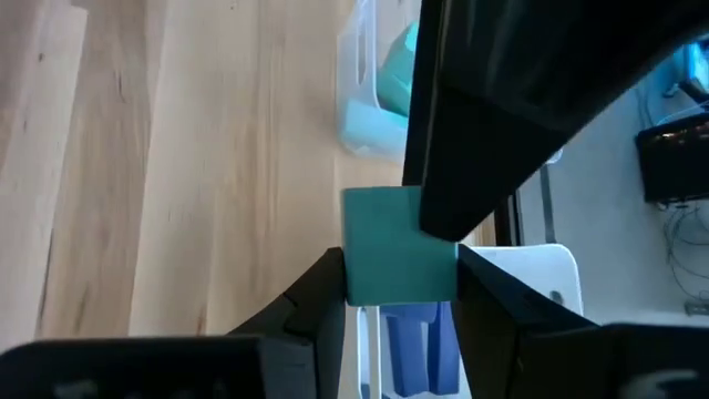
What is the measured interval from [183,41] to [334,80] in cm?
12.1

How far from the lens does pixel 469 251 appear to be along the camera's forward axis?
98mm

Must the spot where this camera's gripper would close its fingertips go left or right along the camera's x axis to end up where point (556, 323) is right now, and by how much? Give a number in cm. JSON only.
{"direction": "right", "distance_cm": 2.3}

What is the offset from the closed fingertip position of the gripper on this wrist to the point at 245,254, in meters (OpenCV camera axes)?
(-0.094, 0.020, 0.147)

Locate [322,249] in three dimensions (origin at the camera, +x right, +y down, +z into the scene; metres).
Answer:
(-0.031, 0.039, 0.285)

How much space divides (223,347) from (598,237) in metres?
2.416

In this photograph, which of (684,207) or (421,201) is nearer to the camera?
(421,201)

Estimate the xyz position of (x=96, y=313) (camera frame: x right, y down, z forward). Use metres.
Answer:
(-0.157, 0.066, 0.210)

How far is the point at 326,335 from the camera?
7.5cm

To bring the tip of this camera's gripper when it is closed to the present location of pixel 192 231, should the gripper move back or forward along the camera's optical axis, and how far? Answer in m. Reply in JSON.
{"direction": "forward", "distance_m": 0.133}

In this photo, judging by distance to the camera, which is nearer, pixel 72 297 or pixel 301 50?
pixel 72 297

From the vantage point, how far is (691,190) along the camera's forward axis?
2.167 meters

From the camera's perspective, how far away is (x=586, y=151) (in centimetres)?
212.0

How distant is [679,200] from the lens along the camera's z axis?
2238mm

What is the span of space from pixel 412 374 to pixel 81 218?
0.847 ft

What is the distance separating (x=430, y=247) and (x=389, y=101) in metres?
0.253

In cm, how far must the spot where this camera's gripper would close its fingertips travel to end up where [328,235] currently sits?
18.4

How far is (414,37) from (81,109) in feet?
0.777

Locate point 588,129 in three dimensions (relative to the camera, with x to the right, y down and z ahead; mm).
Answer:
(1381, -437, 2169)

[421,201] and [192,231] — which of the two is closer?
[421,201]

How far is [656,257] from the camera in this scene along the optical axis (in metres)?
2.296

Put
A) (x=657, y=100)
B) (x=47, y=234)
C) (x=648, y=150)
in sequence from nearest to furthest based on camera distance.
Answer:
(x=47, y=234), (x=648, y=150), (x=657, y=100)

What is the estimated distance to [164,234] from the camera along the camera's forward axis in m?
0.234

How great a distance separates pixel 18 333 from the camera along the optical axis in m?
0.193

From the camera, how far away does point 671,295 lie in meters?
2.303

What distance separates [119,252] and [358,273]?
0.198 meters

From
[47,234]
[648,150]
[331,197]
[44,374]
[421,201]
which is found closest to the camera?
[44,374]
